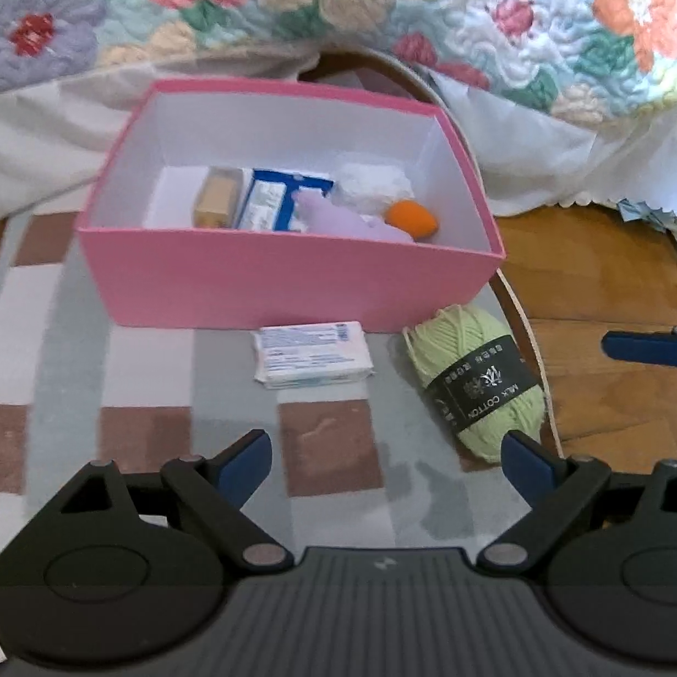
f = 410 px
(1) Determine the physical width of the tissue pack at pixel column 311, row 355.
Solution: 43 millimetres, roughly.
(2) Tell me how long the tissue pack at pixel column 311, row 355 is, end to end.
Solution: 83 millimetres.
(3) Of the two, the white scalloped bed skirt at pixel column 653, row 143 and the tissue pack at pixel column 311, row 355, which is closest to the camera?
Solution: The tissue pack is closer to the camera.
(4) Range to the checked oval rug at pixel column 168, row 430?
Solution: Somewhere near 250 millimetres.
